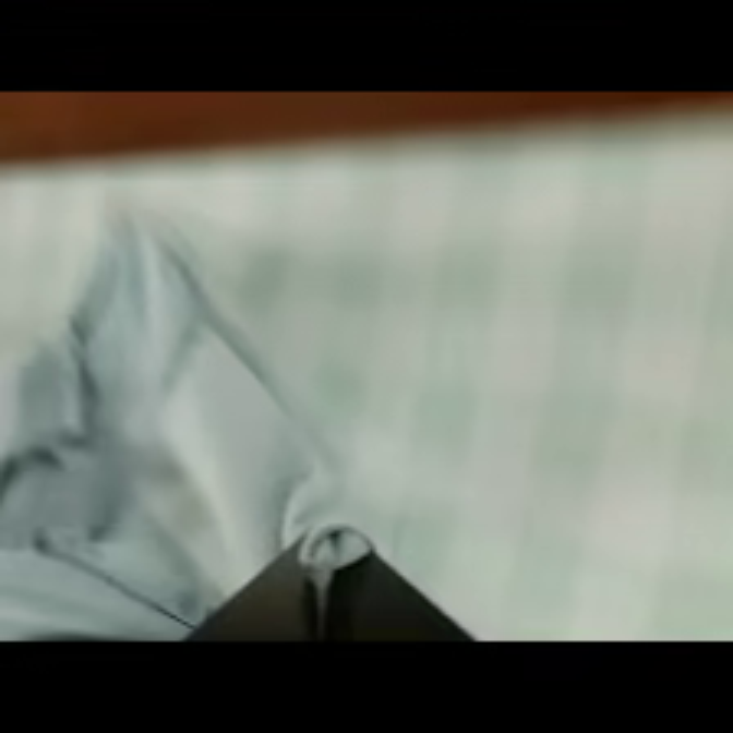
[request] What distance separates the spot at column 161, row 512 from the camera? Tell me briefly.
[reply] Looks like 54.6 centimetres.
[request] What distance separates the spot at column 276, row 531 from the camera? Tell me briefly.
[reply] 49.9 centimetres, roughly.
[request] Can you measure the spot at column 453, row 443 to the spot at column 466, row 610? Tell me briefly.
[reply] It comes to 9.9 centimetres.
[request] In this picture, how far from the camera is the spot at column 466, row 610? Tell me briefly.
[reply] Roughly 44.2 centimetres from the viewpoint.
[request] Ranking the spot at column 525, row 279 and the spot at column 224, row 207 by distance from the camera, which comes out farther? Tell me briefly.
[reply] The spot at column 224, row 207 is the farther one.
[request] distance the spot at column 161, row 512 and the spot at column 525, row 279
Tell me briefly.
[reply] approx 29.9 centimetres
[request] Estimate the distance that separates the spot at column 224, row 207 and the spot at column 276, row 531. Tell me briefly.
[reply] It comes to 24.1 centimetres.
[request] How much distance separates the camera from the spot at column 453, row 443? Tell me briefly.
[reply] It's roughly 46.0 centimetres from the lens.
